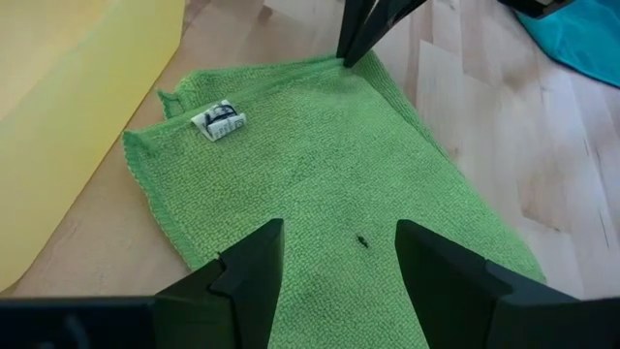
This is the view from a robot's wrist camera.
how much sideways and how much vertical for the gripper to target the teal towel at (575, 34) right by 11.5in; up by 3.5in
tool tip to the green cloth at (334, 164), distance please approximately 2.8in
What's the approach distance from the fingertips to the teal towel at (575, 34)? approximately 11.8in
